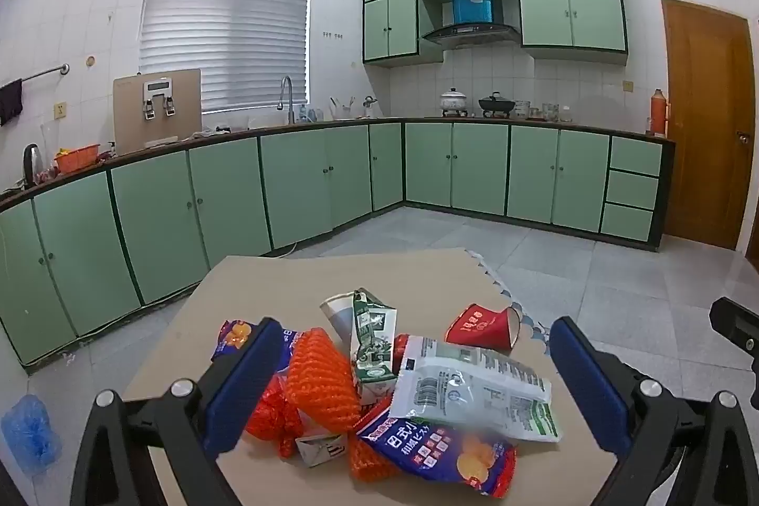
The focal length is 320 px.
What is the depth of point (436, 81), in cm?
285.4
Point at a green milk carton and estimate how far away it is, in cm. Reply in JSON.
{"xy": [371, 340], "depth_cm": 30.1}
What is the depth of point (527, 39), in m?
1.918
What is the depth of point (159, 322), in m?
1.112
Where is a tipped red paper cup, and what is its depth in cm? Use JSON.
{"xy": [484, 327], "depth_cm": 37.1}
